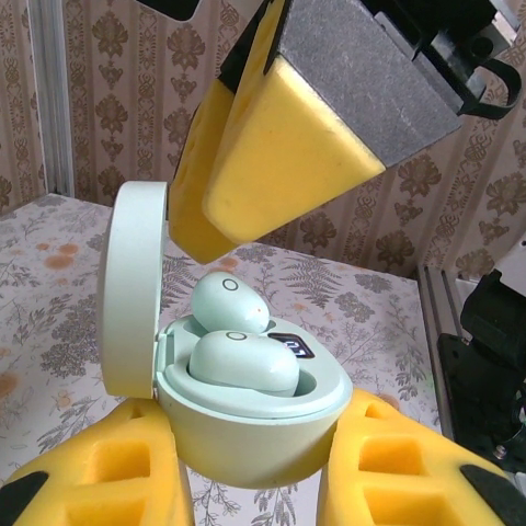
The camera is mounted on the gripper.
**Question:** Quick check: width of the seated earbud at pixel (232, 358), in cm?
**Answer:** approx. 1.2 cm

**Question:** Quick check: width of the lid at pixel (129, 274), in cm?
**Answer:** approx. 1.2 cm

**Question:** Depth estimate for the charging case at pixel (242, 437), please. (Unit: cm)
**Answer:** approx. 8.0 cm

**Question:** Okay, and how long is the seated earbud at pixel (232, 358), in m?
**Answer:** approx. 0.022 m

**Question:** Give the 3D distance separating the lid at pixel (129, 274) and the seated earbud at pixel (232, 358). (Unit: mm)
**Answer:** approx. 27 mm

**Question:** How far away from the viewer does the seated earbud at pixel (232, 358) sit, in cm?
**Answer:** approx. 8.8 cm

